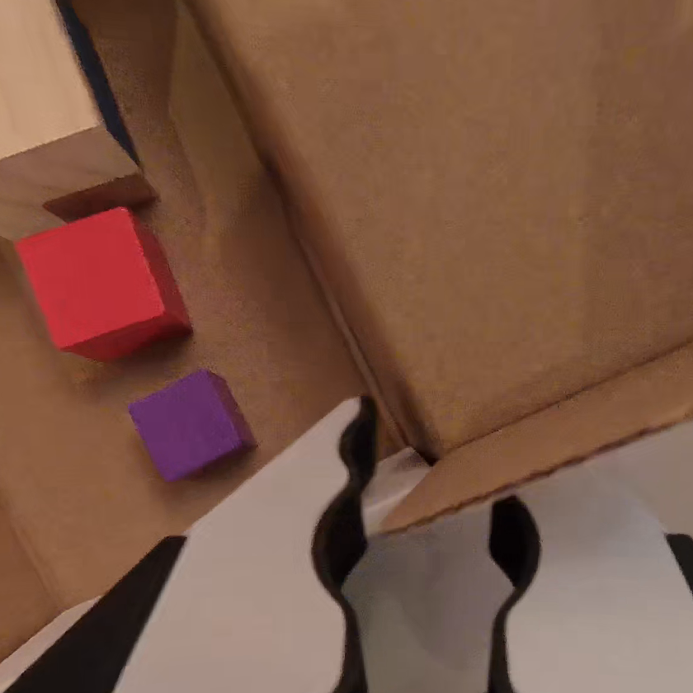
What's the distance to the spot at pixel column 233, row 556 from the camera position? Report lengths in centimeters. 8.8 centimetres.
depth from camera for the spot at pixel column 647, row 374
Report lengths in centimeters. 8.4 centimetres.
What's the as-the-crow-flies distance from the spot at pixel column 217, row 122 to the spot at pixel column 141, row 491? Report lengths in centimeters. 9.9 centimetres.
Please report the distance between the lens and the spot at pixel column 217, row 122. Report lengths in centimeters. 19.3 centimetres.
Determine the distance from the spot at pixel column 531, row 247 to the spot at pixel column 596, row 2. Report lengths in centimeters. 3.1 centimetres.
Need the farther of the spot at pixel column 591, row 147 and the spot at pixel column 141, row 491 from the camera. The spot at pixel column 141, row 491.
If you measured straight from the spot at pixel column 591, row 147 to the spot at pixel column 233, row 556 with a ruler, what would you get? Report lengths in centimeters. 7.4 centimetres.
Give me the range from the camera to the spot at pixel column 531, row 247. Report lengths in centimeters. 10.2 centimetres.
